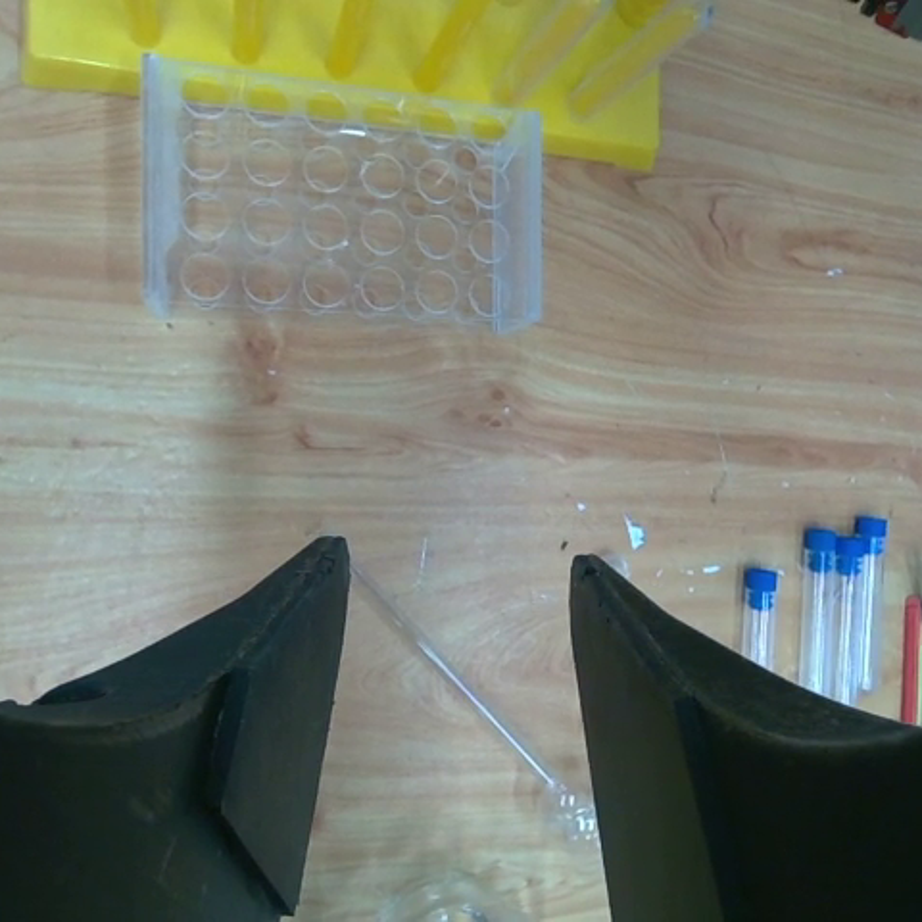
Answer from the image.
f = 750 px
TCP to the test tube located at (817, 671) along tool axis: 0.073 meters.
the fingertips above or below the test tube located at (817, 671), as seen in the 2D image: Above.
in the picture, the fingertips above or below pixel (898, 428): Below.
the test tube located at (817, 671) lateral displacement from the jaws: Right: 0.166 meters.
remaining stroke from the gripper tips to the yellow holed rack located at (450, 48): 0.187 meters.
